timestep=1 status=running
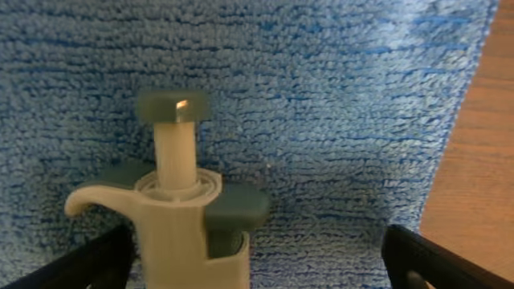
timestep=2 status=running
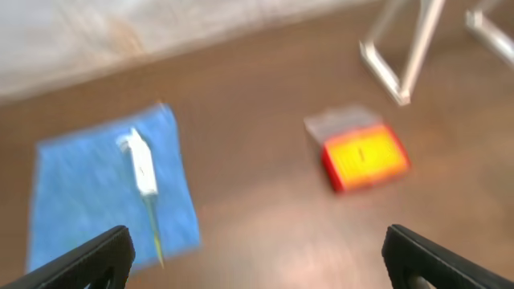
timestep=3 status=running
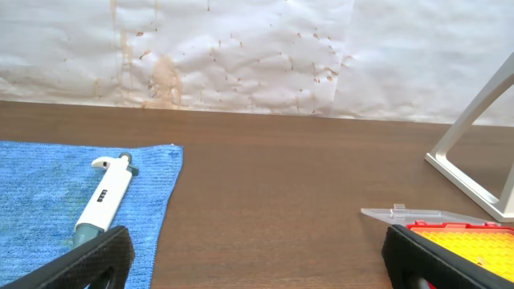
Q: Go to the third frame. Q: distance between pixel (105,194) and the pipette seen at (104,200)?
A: 1.0 centimeters
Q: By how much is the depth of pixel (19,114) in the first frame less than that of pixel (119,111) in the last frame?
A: 49.2 centimeters
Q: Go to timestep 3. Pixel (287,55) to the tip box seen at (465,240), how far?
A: 45.3 centimeters
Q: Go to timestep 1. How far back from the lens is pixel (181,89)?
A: 8.1 centimeters
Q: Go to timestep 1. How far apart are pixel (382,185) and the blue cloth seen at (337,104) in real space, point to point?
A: 3.5 centimeters
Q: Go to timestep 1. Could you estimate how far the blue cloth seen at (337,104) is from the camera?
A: 8.5 centimeters
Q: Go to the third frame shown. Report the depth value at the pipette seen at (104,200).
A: 28.7 centimeters
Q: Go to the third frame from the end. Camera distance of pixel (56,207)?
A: 9.0 centimeters
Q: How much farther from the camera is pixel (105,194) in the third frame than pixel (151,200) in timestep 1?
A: 22.4 centimeters
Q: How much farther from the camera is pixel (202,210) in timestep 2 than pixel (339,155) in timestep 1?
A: 37.7 centimeters
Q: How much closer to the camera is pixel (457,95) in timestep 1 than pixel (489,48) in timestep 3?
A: 52.3 centimeters
